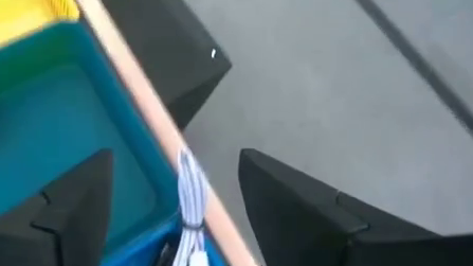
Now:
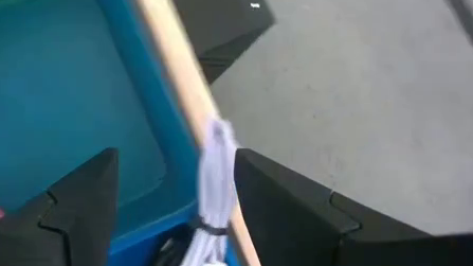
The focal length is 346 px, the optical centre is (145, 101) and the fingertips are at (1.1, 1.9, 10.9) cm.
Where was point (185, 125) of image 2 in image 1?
[165, 160]
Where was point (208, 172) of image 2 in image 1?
[183, 186]
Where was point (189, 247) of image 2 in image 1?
[179, 244]
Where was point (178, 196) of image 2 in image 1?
[166, 209]
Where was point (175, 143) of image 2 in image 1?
[158, 172]
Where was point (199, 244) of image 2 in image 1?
[185, 240]
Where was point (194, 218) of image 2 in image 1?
[180, 222]
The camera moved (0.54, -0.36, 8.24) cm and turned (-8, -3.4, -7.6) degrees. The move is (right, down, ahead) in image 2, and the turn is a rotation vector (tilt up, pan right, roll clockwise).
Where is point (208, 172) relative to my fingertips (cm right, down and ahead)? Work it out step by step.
Match in image 1: (183, 186)
Lens distortion: small
Without the rotation = (183, 186) rotated by (8, 3.4, 7.6) degrees = (194, 142)
Disparity in y = 142 − 172 = -30 px
Pixels from centre = 142 − 101 = 41 px
Depth = (focal length × move down − pixels from centre × move ahead) / disparity = (346 × (-0.36) − 41 × 8.24) / (-30) = (-124.56 − 337.84) / (-30) = -462.4 / (-30) = 15.4 cm
Right of the camera = (x − centre x) × depth / focal length = (208 − 145) × 15.4 / 346 = 2.8 cm
Down from the camera = (y − centre y) × depth / focal length = (172 − 101) × 15.4 / 346 = 3.2 cm
Offset = (right, down, depth) − fingertips = (2.8, 3.2, 15.4) − (1.1, 1.9, 10.9) = (1.7, 1.3, 4.5) cm
Would closing now pinch that exact spot? no
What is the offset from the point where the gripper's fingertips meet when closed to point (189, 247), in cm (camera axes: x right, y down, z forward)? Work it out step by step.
Match in image 1: (179, 244)
Lens distortion: small
Without the rotation = (179, 244) rotated by (8, 3.4, 7.6) degrees = (182, 195)
Disparity in y = 195 − 247 = -52 px
Pixels from centre = 195 − 101 = 94 px
Depth = (focal length × move down − pixels from centre × move ahead) / disparity = (346 × (-0.36) − 94 × 8.24) / (-52) = (-124.56 − 774.56) / (-52) = -899.12 / (-52) = 17.3 cm
Right of the camera = (x − centre x) × depth / focal length = (189 − 145) × 17.3 / 346 = 2.2 cm
Down from the camera = (y − centre y) × depth / focal length = (247 − 101) × 17.3 / 346 = 7.3 cm
Offset = (right, down, depth) − fingertips = (2.2, 7.3, 17.3) − (1.1, 1.9, 10.9) = (1.1, 5.4, 6.4) cm
Would closing now pinch that exact spot? no
